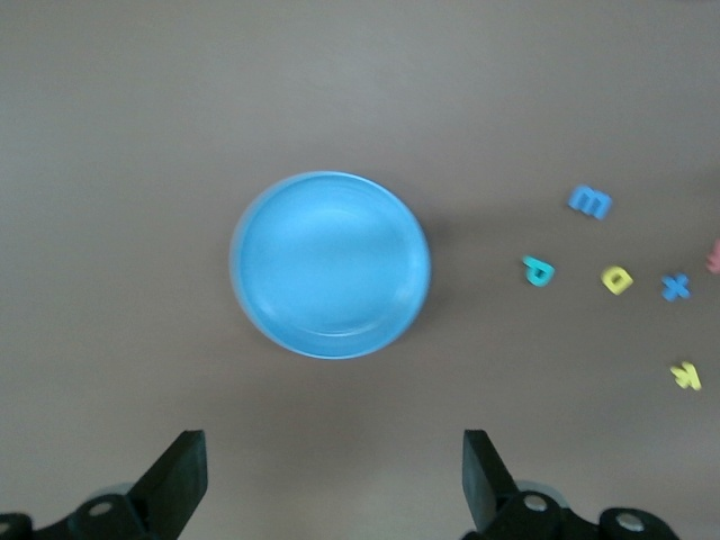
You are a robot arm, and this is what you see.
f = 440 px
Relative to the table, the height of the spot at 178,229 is 0 centimeters.
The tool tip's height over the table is 31 centimeters.
